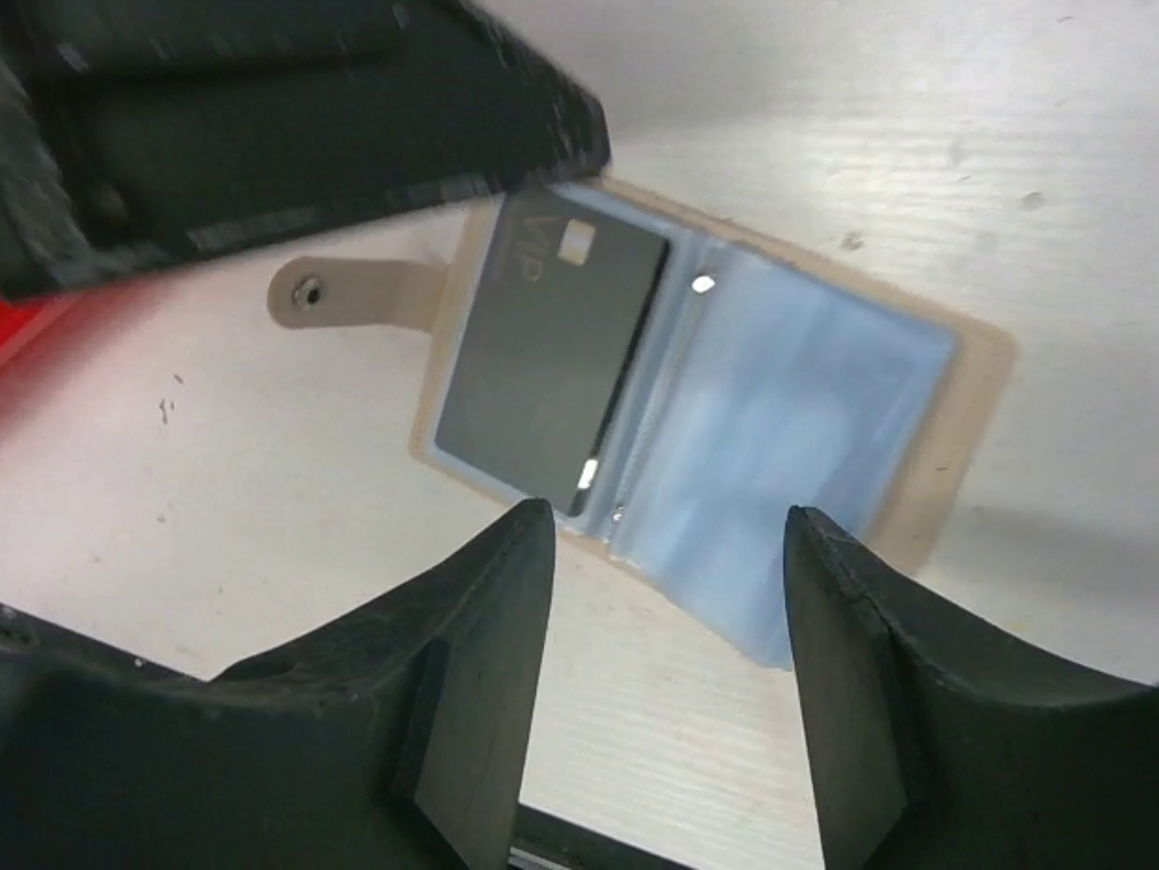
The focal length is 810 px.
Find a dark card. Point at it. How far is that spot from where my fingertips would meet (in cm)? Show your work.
Where the fingertips would meet: pixel (665, 519), depth ≈ 14.9 cm
Dark card: pixel (574, 262), depth ≈ 23.7 cm
Forward = object depth − fingertip depth = 23.7 − 14.9 = 8.8 cm
Right of the fingertips ≈ -2.8 cm
Down from the fingertips ≈ -6.4 cm
Total distance = √(forward² + right² + down²) = √(8.8² + (-2.8)² + (-6.4)²) = 11.2 cm
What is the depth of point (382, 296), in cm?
26.5
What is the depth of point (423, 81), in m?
0.12
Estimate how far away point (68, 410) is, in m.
0.33
